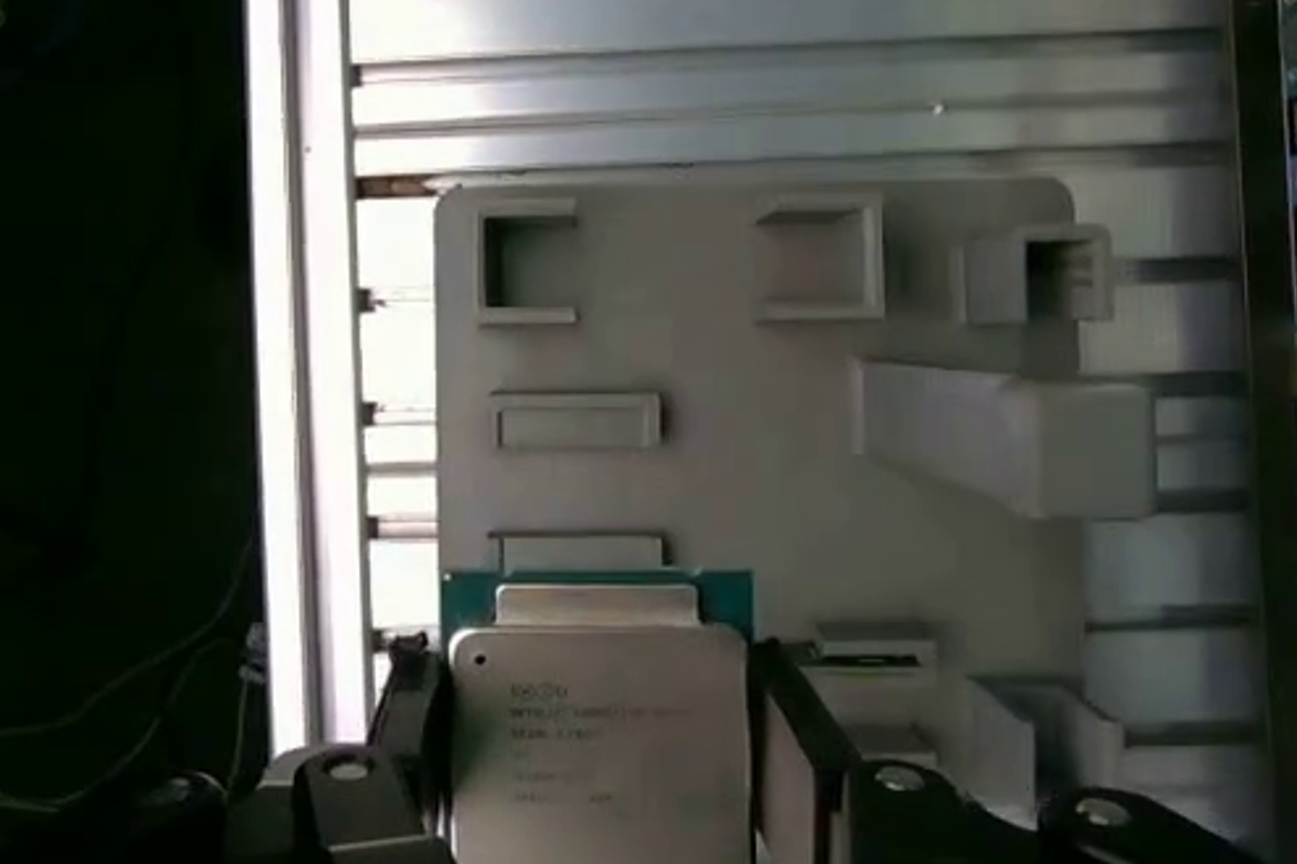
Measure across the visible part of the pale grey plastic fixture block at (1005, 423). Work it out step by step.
True size: about 2.7 cm
Endpoints: (999, 499), (1010, 376)
Apparent size = sqrt((1010 - 999)^2 + (499 - 376)^2) = 123 px
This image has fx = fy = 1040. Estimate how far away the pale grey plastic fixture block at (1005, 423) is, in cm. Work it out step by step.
Distance from the camera = focal length * true size / apparent size = 1040 * 2.7 / 123 = 22.8 cm
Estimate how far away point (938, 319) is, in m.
0.35
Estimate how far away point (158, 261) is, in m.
1.20
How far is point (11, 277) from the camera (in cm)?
120.5
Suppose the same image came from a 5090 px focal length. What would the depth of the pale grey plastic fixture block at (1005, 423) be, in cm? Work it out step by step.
Distance from the camera = focal length * true size / apparent size = 5090 * 2.7 / 123 = 111.7 cm
